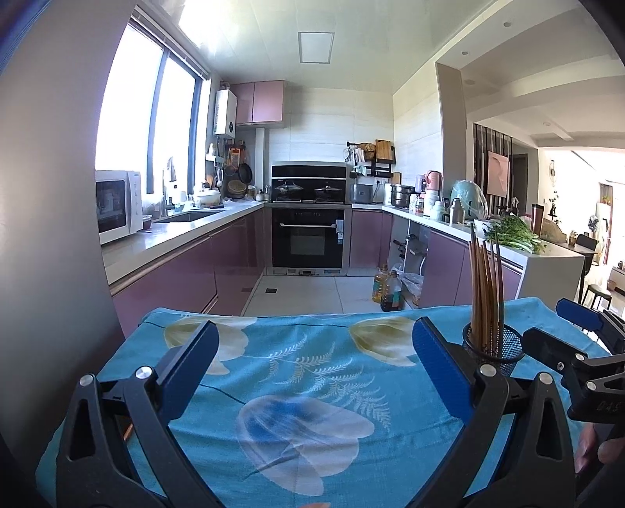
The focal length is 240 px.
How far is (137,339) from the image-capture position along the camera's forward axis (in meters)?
0.309

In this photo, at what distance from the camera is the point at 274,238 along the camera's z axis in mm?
2496

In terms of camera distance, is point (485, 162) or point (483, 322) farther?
point (485, 162)

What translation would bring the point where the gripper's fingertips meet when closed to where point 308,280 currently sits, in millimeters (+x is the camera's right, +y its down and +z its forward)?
(-70, 258, 2373)

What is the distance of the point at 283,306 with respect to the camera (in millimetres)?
1968

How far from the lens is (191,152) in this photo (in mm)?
2017

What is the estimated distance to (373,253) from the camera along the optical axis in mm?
2568

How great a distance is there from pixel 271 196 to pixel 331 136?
1067 millimetres

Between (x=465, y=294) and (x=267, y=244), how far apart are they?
196.4 cm

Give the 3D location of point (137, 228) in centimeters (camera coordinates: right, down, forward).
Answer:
(-69.1, -9.4, 74.6)

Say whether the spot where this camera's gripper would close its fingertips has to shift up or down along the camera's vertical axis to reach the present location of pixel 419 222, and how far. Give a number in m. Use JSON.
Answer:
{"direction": "up", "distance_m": 0.239}

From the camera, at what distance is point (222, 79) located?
2.086 meters

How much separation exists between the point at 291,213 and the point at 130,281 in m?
2.023

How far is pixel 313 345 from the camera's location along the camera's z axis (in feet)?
1.159

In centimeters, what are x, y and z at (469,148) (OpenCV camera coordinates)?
(233.5, -157.1, 284.0)

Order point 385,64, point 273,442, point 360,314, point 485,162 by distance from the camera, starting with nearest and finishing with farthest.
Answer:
point 273,442 → point 360,314 → point 385,64 → point 485,162

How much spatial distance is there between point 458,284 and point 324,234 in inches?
62.78

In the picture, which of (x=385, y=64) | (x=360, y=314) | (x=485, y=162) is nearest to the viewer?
(x=360, y=314)

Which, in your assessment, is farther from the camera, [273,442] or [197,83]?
[197,83]

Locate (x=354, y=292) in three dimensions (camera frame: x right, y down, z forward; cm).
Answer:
(37.9, 37.9, 225.8)

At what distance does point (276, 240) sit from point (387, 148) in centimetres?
180.2

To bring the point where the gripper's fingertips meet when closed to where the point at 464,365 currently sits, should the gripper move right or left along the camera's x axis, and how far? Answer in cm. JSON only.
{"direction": "right", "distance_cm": 5.5}

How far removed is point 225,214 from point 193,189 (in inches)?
41.64

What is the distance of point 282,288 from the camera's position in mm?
2301

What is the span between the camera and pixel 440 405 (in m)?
0.228

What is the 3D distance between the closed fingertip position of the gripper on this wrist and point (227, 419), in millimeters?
201

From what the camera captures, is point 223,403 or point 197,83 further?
point 197,83
